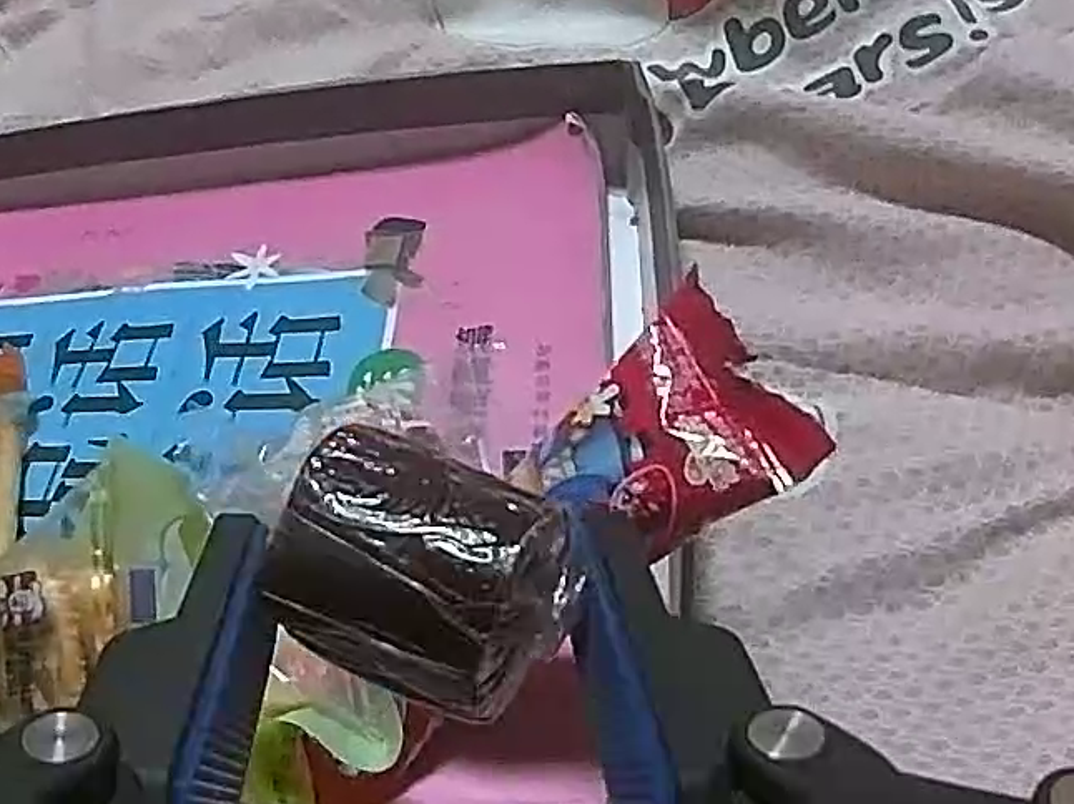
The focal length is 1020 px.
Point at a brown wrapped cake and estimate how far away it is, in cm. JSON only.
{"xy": [413, 580], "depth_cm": 11.2}
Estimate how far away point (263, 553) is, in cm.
11.4
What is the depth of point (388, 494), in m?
0.12
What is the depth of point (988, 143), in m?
0.24
